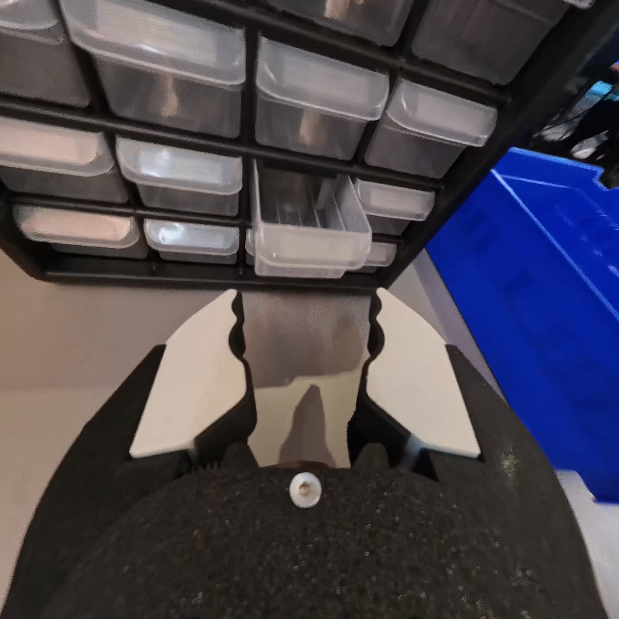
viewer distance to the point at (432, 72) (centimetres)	11.1
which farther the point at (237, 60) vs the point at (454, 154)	point at (454, 154)
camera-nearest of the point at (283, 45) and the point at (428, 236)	point at (283, 45)
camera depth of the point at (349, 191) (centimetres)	14.5
